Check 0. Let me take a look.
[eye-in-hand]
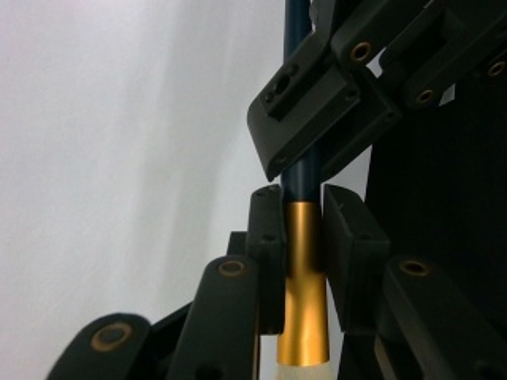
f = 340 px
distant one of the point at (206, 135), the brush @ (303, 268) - The point at (206, 135).
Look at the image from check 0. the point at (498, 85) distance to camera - 0.194 metres.
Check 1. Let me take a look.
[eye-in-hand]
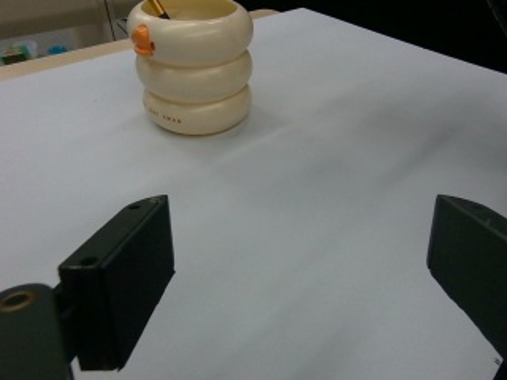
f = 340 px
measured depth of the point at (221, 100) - 0.298 metres.
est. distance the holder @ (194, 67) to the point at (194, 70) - 0.004 metres.
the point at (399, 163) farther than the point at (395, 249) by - 0.070 metres.
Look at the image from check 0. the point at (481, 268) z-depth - 0.187 metres.
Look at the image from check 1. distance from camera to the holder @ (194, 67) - 0.269 metres.
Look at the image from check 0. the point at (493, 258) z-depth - 0.187 metres.
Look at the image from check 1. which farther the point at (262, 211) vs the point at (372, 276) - The point at (262, 211).
